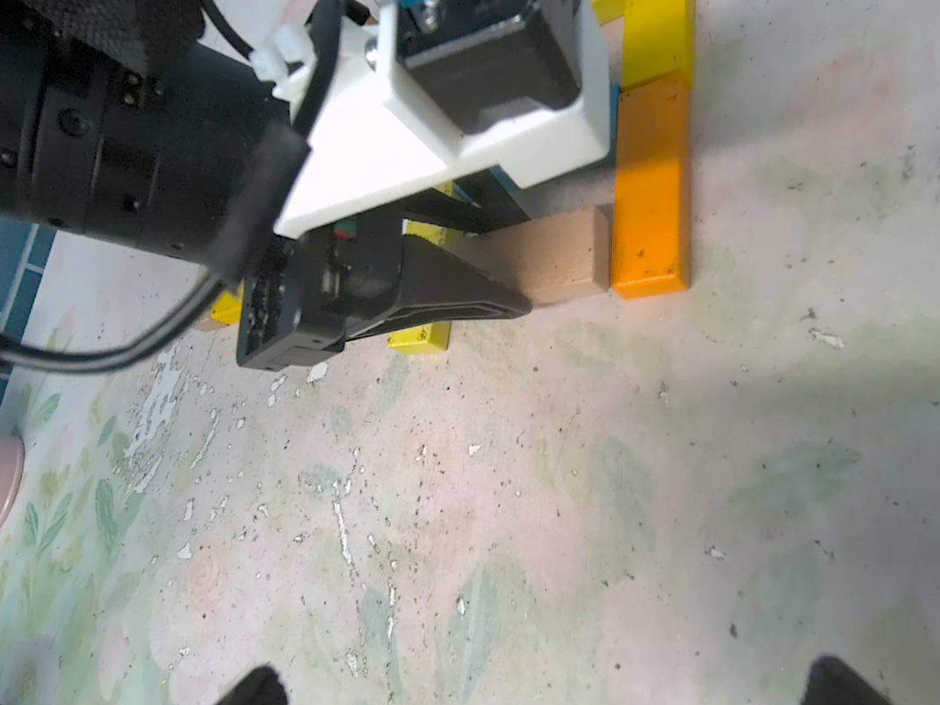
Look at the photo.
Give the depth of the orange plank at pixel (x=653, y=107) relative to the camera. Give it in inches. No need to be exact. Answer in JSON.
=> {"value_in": 9}
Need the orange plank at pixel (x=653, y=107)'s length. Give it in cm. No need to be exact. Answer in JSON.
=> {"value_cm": 9}
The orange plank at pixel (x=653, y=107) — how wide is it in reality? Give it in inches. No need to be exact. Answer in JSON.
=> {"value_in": 1}
